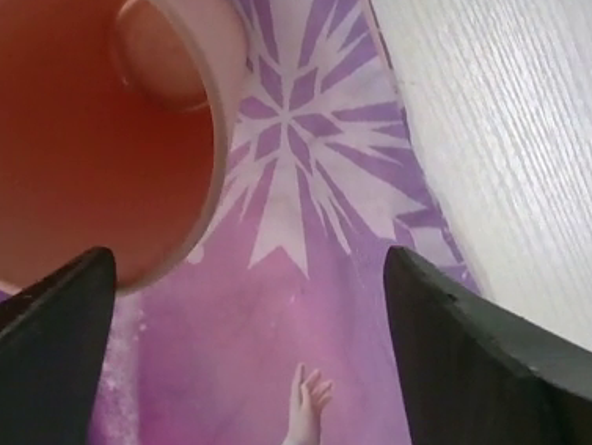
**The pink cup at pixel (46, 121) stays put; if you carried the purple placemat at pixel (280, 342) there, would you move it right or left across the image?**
left

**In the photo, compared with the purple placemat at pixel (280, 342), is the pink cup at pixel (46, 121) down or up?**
up

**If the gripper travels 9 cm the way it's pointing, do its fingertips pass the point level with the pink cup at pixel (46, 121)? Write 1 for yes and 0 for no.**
1

